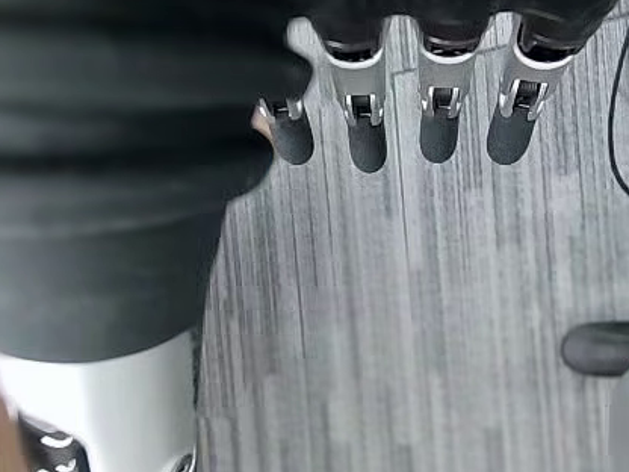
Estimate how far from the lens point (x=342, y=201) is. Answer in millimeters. 692 mm.
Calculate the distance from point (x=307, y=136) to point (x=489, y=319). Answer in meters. 0.511 m.
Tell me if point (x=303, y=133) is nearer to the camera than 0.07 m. No.
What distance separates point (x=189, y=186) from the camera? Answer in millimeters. 51 mm.
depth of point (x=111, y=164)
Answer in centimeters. 4.5 cm.
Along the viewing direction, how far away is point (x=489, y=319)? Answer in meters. 0.587 m.
